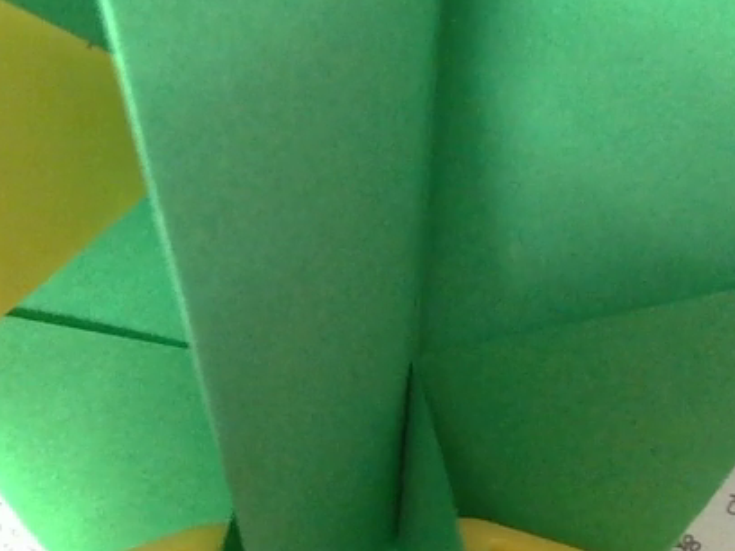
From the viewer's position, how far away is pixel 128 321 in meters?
0.084

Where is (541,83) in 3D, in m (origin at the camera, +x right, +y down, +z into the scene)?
(0.019, -0.021, 0.078)

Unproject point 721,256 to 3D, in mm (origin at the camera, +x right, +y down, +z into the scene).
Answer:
(39, -2, 79)

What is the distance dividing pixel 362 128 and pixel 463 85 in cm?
1.8

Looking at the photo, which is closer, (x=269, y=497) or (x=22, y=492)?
(x=269, y=497)

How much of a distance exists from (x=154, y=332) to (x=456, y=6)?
5.1 centimetres

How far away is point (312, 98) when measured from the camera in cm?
6.0

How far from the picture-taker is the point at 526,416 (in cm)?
8.3

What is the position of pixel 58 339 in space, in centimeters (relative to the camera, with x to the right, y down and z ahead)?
(-3.8, 0.8, 8.5)

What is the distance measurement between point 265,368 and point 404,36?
0.036 m

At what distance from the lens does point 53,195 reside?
0.073 metres

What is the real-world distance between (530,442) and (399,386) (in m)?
0.017

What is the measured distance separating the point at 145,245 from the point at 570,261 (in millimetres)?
50

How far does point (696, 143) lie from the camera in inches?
3.05

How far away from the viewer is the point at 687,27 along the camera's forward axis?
76mm

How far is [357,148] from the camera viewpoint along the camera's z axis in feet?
0.218

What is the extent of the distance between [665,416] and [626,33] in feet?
0.141

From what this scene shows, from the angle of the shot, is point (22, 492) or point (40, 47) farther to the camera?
point (22, 492)

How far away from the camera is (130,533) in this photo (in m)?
0.090

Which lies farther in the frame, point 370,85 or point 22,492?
point 22,492

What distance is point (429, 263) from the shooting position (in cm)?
8.3
